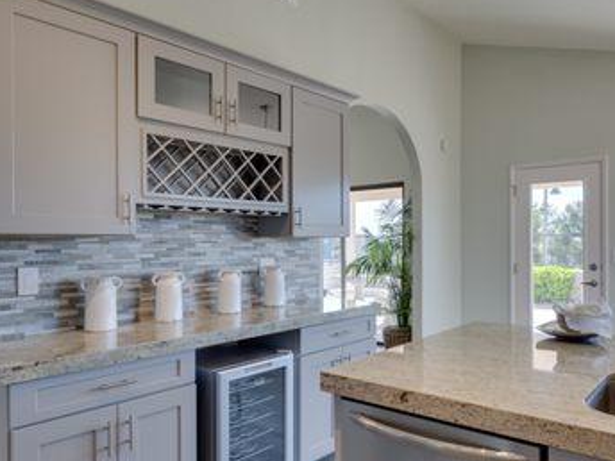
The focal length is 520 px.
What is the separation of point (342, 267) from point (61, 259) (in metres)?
3.60

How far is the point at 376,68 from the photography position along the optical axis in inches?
165

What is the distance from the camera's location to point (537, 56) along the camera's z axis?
4810mm

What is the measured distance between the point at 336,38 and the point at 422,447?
10.9ft

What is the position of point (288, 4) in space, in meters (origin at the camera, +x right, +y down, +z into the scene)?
(-0.10, -1.49, 3.53)

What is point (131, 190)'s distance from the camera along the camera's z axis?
245cm

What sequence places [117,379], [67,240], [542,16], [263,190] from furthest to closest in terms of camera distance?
[542,16] > [263,190] > [67,240] > [117,379]

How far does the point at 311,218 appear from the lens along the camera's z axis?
3302 mm

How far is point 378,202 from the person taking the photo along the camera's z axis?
6.62m

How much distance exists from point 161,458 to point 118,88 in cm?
157

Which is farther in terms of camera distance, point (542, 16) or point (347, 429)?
point (542, 16)

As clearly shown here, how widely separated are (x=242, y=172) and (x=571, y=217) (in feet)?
10.8

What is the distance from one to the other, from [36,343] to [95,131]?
0.89 metres

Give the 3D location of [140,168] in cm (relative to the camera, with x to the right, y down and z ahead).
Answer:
(-73, -27, 248)

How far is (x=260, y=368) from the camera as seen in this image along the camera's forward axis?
2565 mm

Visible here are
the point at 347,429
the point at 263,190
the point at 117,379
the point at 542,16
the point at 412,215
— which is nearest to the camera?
the point at 347,429

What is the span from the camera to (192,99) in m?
2.67

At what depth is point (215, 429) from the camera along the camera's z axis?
2387 millimetres

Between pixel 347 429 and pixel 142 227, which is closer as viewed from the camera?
pixel 347 429

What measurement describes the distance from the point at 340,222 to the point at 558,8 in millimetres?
2271

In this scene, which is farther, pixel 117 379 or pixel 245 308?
pixel 245 308

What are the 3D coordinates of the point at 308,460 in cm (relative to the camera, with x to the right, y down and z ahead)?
(2, 128, 289)

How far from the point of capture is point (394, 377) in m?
1.30
